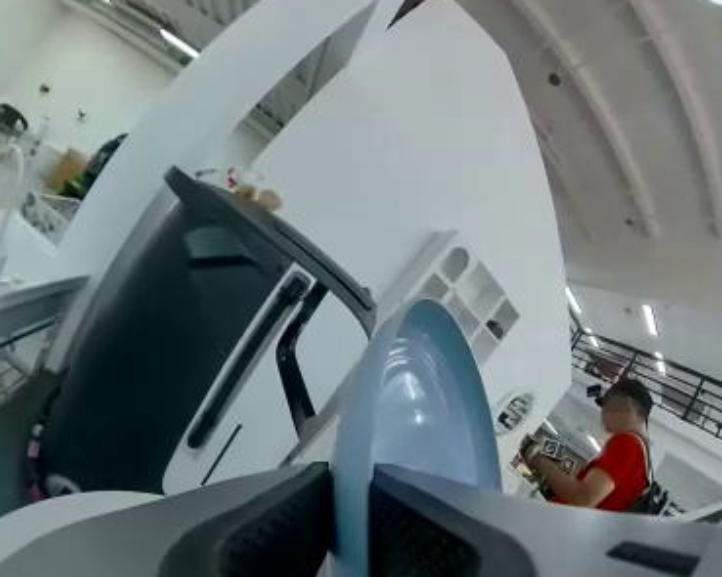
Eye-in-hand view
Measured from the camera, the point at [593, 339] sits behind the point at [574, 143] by 2.3ft.
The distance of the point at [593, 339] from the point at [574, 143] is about 11.9ft.
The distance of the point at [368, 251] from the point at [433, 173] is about 2.6ft.
